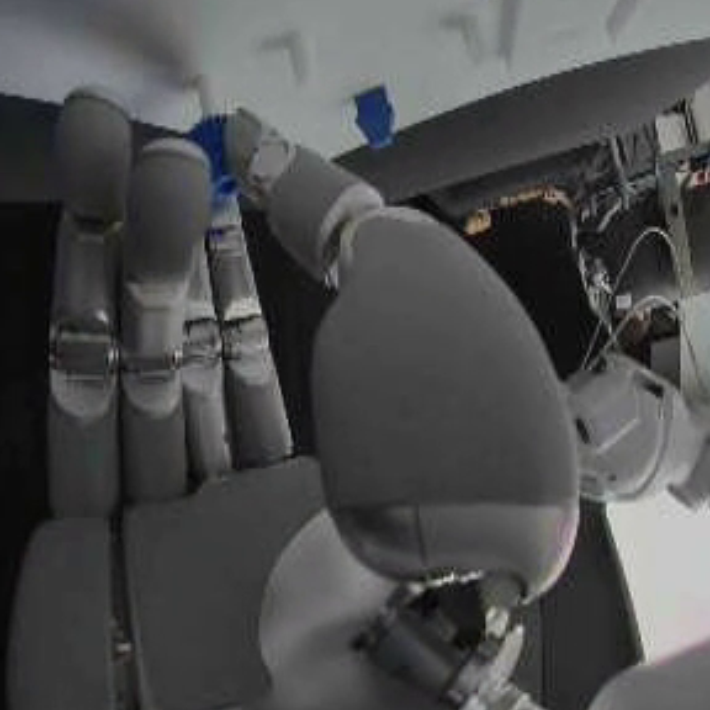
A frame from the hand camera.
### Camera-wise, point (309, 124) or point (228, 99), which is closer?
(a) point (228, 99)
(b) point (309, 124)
(a)

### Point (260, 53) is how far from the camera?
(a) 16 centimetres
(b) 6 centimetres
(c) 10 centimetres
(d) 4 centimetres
(c)

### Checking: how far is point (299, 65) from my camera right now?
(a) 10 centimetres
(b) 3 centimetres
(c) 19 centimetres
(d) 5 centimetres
(a)

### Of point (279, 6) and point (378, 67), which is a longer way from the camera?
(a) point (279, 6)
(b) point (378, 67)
(b)

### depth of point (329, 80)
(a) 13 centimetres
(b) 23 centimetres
(a)

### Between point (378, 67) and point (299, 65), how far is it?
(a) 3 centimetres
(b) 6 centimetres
(b)

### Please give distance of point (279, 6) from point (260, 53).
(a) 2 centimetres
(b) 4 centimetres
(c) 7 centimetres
(a)

